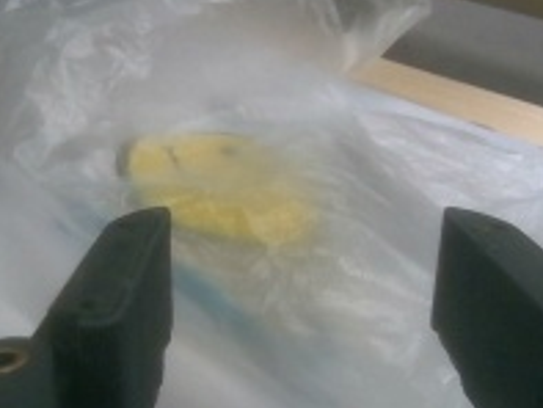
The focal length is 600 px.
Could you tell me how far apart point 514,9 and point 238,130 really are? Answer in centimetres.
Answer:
144.5cm
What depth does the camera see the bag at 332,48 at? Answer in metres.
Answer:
0.412m
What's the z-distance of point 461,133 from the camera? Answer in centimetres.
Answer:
35.9cm
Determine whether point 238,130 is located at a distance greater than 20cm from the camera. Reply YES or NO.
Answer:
YES
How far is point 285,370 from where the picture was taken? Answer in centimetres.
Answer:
24.6cm
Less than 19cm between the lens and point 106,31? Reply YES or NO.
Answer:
NO
